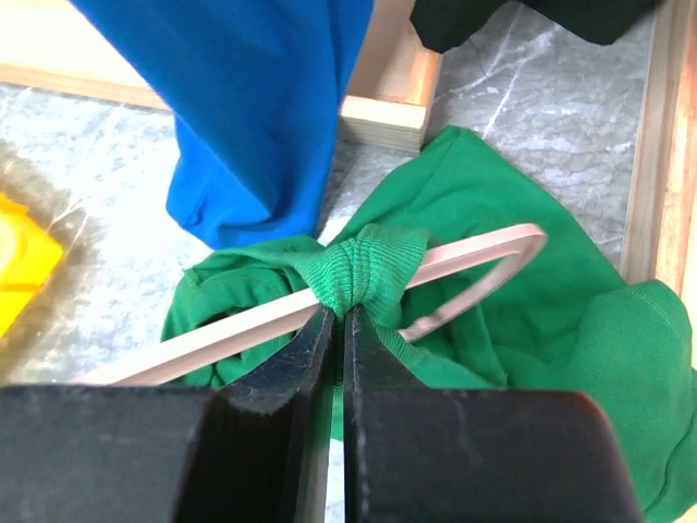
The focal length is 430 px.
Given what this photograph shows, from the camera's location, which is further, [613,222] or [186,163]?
[186,163]

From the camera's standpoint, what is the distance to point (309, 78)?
28.7 cm

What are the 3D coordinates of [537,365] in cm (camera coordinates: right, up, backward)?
(12.3, -7.2, -29.0)

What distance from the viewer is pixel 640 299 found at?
0.26m

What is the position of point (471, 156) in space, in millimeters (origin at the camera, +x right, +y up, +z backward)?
(82, 74, -307)

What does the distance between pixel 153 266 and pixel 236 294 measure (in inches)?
4.89

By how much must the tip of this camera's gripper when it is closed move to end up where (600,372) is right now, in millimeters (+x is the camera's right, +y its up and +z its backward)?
(148, -48, -100)

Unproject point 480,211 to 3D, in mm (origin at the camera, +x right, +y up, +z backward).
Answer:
(91, 35, -315)

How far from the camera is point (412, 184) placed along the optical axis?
313 mm

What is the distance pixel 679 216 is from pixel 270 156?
273mm

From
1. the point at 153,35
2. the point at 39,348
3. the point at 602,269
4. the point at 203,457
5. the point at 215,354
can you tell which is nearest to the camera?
the point at 203,457

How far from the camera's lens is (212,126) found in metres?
0.24

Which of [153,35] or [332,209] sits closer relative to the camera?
[153,35]

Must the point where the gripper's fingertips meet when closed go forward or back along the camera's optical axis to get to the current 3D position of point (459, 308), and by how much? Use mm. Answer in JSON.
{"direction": "forward", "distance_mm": 80}

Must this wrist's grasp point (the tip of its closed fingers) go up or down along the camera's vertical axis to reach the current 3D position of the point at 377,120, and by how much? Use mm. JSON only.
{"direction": "up", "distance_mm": 115}

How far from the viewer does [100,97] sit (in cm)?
38.5

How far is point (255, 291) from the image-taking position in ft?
0.94

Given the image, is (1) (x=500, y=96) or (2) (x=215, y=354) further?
(1) (x=500, y=96)

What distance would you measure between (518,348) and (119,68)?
369mm

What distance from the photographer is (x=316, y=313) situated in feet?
0.43

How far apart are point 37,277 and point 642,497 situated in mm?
465

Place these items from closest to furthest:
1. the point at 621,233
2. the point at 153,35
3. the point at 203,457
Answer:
the point at 203,457, the point at 153,35, the point at 621,233

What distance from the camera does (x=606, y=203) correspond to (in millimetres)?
319

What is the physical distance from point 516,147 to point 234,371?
0.26m

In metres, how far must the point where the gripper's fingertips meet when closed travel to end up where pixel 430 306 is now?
0.09

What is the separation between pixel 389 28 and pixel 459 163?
5.37 inches

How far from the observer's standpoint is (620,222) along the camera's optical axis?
0.32 m
